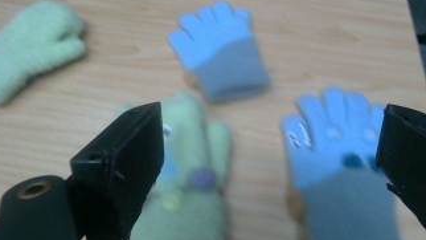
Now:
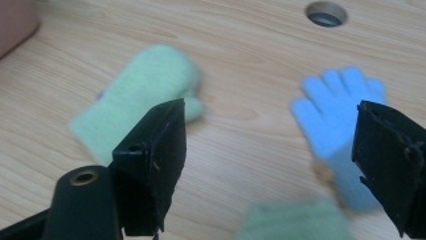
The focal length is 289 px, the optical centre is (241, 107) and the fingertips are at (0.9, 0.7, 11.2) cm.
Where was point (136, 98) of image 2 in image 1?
[18, 45]
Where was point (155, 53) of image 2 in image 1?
[37, 8]
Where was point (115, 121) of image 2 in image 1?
out of view
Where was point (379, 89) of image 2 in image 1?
[243, 15]
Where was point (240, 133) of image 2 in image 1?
[122, 64]
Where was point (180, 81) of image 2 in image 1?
[61, 26]
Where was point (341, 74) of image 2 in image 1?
[212, 8]
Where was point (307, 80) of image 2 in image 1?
[183, 16]
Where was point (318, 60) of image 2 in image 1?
[196, 3]
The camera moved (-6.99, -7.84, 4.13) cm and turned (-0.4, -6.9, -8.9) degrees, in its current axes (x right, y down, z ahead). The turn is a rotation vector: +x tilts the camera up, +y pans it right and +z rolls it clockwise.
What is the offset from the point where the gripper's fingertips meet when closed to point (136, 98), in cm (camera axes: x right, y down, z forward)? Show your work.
Match in image 1: (18, 45)
Lens distortion: small
Corrected for the turn = (18, 45) rotated by (0.4, 6.9, 8.9) degrees = (80, 19)
Shift in y = 19 - 98 = -79 px
Pixels from centre = 19 - 107 = -88 px
Depth = (focal length * move down - pixels from centre * move ahead) / shift = (289 * (-7.84) - (-88) * 4.13) / (-79) = (-2265.76 - (-363.44)) / (-79) = -1902.32 / (-79) = 24.1 cm
Right of the camera = (x - centre x) * depth / focal length = (136 - 241) * 24.1 / 289 = -8.8 cm
Down from the camera = (y - centre y) * depth / focal length = (98 - 107) * 24.1 / 289 = -0.8 cm
Offset = (right, down, depth) - fingertips = (-8.8, -0.8, 24.1) - (0.9, 0.7, 11.2) = (-9.7, -1.5, 12.9) cm
Between the fingers? no
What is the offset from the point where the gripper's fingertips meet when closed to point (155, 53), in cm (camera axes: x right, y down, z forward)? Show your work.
Match in image 1: (37, 8)
Lens distortion: small
Corrected for the turn = (37, 8) rotated by (0.4, 6.9, 8.9) degrees = (101, -13)
Shift in y = -13 - 53 = -66 px
Pixels from centre = -13 - 107 = -120 px
Depth = (focal length * move down - pixels from centre * move ahead) / shift = (289 * (-7.84) - (-120) * 4.13) / (-66) = (-2265.76 - (-495.6)) / (-66) = -1770.16 / (-66) = 26.8 cm
Right of the camera = (x - centre x) * depth / focal length = (155 - 241) * 26.8 / 289 = -8.0 cm
Down from the camera = (y - centre y) * depth / focal length = (53 - 107) * 26.8 / 289 = -5.0 cm
Offset = (right, down, depth) - fingertips = (-8.0, -5.0, 26.8) - (0.9, 0.7, 11.2) = (-8.9, -5.7, 15.6) cm
Between the fingers? no
